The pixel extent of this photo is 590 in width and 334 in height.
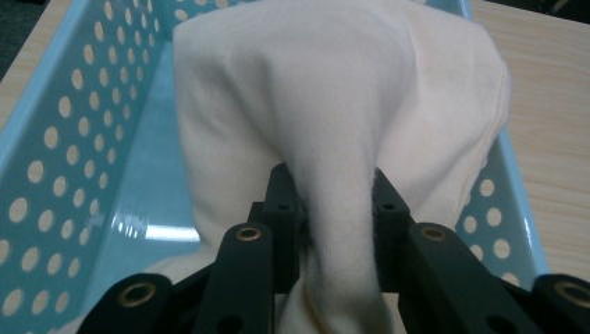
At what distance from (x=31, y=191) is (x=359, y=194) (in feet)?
0.398

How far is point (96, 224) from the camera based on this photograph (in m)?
0.162

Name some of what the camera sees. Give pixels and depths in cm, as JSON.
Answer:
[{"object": "basket wall", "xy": [61, 132], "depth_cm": 12.6}, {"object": "cloth", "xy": [334, 139], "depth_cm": 8.4}]

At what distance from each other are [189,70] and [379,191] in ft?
0.297

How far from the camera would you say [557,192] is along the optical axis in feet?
0.820

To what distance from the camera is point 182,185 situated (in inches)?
7.53

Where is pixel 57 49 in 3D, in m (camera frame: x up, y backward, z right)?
(0.048, -0.121, -0.096)

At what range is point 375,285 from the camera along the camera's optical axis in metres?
0.079

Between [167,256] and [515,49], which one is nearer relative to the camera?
[167,256]

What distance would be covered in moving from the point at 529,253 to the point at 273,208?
11.8 cm

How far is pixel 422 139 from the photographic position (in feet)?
0.404

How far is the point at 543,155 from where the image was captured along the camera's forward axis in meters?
0.264

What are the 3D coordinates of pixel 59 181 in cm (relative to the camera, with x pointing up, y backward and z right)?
(-0.6, -12.8, -10.1)

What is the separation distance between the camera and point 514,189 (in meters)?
0.139

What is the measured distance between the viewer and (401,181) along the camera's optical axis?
0.115 metres

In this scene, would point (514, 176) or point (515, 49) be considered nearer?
point (514, 176)

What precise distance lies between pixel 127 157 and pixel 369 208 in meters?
0.167

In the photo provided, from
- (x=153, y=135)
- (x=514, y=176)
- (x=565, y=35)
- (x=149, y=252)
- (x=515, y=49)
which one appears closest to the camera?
(x=514, y=176)
